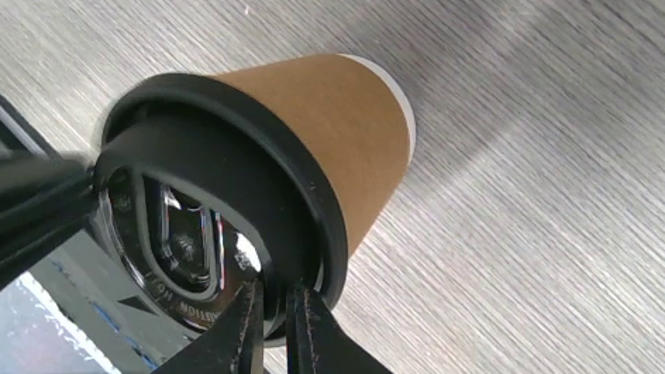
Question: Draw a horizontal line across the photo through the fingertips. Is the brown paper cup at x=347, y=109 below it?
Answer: no

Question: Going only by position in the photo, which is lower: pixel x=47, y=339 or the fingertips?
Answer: pixel x=47, y=339

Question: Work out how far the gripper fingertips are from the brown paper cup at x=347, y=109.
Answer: 63 mm

